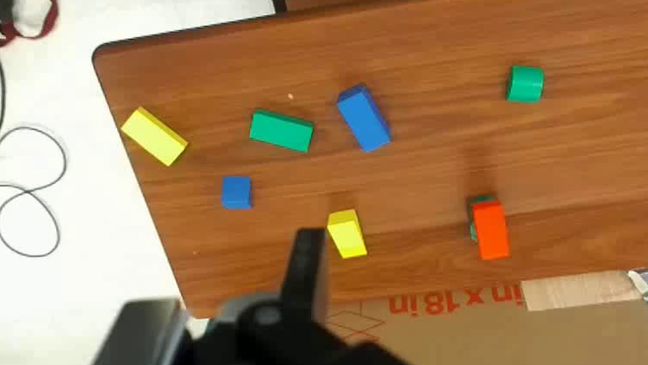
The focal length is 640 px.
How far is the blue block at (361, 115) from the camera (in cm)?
63.0
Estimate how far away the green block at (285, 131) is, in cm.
65.0
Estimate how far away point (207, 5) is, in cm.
137.7
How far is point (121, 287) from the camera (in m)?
1.754
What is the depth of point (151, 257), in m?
1.701
